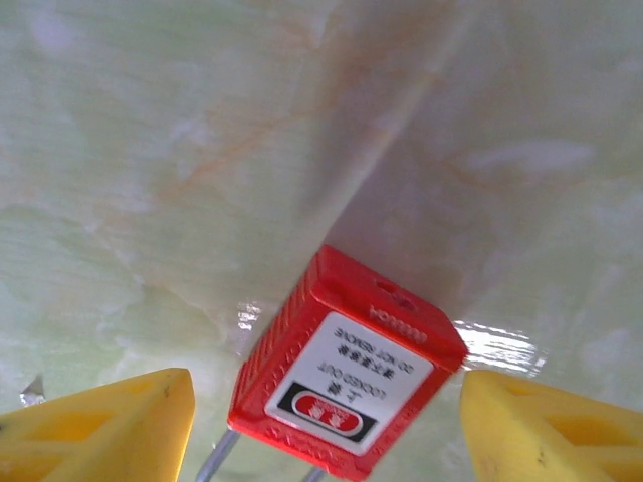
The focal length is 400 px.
Operator: What's the distance between the red padlock at (347, 377) and pixel (377, 106)? In cm, please.
Robot: 6.0 centimetres.
Operator: What's the distance between pixel (569, 237) and pixel (410, 257)? In cm, please.
Robot: 4.1 centimetres.
Operator: What's the distance between pixel (618, 370) and pixel (306, 206)? In cm, please.
Robot: 10.2 centimetres.
